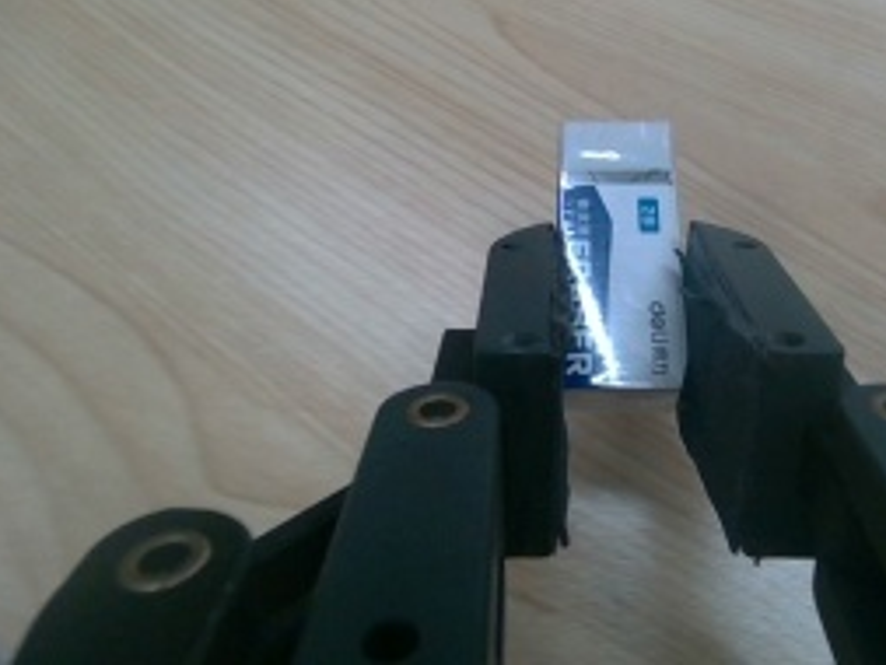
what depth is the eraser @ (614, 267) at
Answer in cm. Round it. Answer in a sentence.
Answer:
The distance from the camera to the eraser @ (614, 267) is 10 centimetres.
